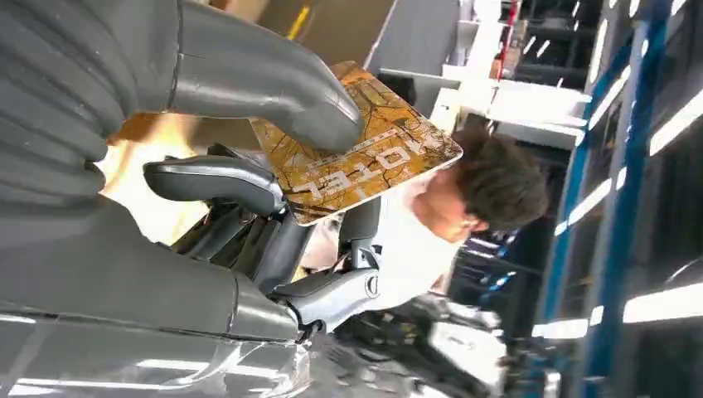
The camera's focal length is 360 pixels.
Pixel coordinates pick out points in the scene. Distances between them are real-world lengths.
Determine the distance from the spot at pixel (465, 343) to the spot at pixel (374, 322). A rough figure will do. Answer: 0.5 m
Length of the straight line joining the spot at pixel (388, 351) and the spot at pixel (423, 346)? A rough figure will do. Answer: 0.2 m
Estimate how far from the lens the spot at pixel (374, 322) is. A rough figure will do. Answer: 2.2 m
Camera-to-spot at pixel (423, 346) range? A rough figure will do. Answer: 2.0 m
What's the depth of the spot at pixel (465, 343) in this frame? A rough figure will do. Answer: 2.0 m
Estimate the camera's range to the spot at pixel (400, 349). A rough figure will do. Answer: 2.0 m
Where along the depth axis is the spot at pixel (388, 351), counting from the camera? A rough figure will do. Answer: 2.0 m
